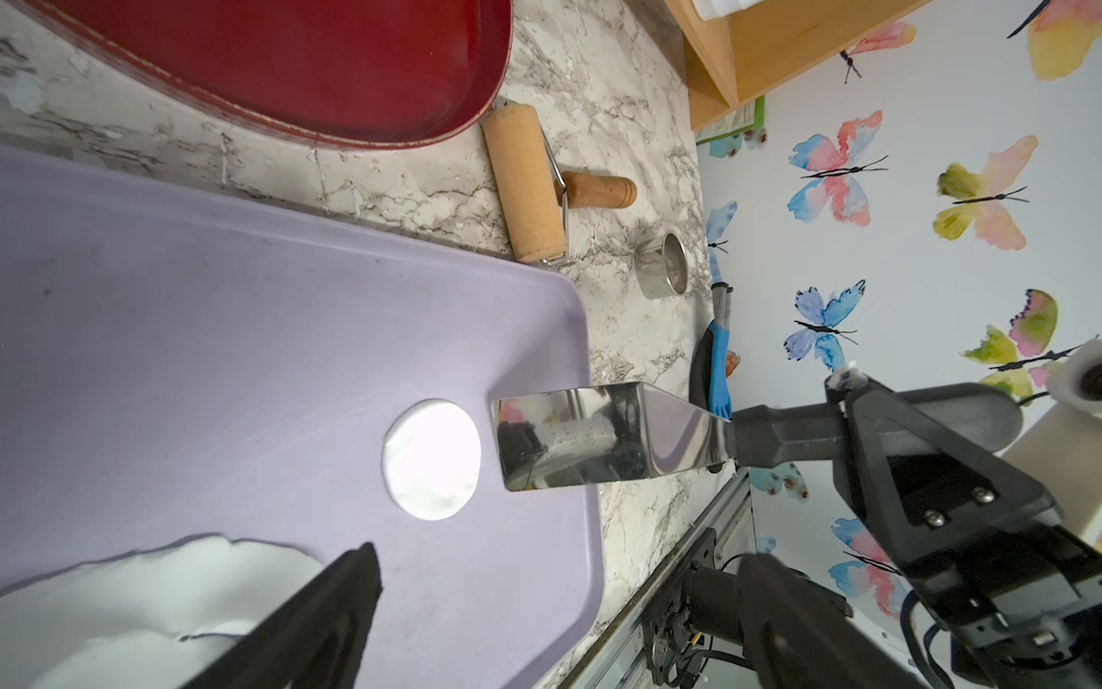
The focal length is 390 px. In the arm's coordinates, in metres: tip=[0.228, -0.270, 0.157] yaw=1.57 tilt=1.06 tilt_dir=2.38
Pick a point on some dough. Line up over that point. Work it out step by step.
Dough: pixel (430, 448)
Where the gripper would land: (324, 508)
Error right in the image ≈ 0.053 m
Error up in the image ≈ 0.025 m
Image right, in the arm's axes = (cos(yaw), sin(yaw)) = (cos(1.57), sin(1.57)) = (0.001, 1.000)
Image up, in the arm's axes = (-sin(yaw), cos(yaw)) = (-1.000, 0.001)
Move = error right × image right + error up × image up = 0.053 × (0.001, 1.000) + 0.025 × (-1.000, 0.001) = (-0.025, 0.053) m
Goal = tip + move = (0.228, -0.270) + (-0.025, 0.053) = (0.203, -0.217) m
Distance to move = √((-0.025)² + 0.053²) = 0.059 m
Lined up already (within 0.02 m)? 0.059 ≥ 0.02, so no
